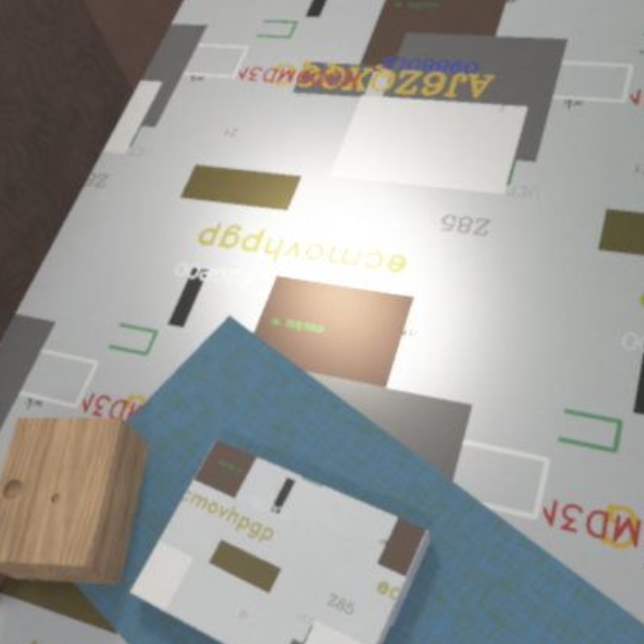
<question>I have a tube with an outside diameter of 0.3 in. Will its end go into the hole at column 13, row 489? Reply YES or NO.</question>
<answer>YES.</answer>
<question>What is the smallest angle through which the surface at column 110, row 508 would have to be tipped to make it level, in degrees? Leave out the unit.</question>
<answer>90</answer>
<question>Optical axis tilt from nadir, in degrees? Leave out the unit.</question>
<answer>33</answer>
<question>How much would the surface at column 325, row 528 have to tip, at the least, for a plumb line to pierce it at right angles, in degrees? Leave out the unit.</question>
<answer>0</answer>
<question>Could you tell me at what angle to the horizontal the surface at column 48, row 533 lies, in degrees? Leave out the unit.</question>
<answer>0</answer>
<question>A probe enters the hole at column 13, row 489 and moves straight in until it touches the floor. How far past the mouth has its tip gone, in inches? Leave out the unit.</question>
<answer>0.2</answer>
